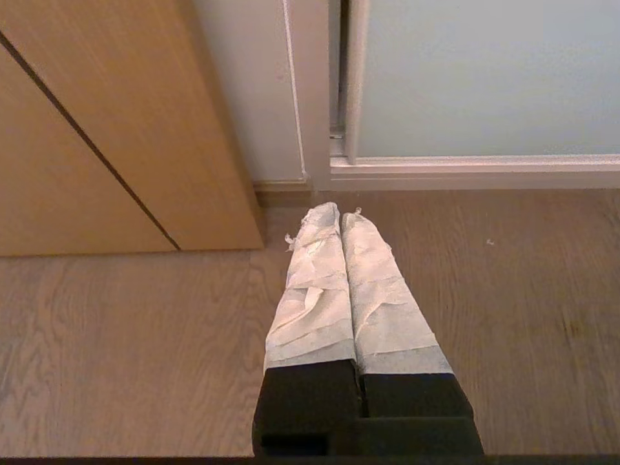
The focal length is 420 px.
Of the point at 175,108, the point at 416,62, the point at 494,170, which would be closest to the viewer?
the point at 175,108

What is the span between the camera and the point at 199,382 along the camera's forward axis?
0.694m

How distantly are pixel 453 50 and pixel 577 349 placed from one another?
505 millimetres

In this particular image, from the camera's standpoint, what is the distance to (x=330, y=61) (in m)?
0.597

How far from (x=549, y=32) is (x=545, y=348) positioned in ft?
1.543

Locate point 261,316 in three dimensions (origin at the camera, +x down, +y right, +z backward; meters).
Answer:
(0.148, -0.085, -0.736)

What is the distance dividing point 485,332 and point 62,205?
2.291ft

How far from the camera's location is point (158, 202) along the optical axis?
2.015 feet

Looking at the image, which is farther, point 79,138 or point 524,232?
point 524,232

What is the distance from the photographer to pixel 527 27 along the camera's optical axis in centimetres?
53.1

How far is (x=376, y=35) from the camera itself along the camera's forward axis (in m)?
0.544

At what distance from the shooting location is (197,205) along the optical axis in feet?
2.052

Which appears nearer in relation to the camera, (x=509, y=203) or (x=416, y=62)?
(x=416, y=62)

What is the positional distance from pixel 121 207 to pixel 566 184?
793mm

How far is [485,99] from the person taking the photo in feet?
2.098

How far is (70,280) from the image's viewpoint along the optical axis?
2.581 feet

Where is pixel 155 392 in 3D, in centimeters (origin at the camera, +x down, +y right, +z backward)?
(26.9, -26.0, -69.1)

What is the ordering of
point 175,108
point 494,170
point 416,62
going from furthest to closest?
point 494,170, point 416,62, point 175,108

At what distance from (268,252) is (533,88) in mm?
501

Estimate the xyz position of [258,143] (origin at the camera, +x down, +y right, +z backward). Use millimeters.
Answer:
(-147, -85, -695)

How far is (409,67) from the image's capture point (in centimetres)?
58.8

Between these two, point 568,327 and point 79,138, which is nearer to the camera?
point 79,138

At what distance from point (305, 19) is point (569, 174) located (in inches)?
22.79
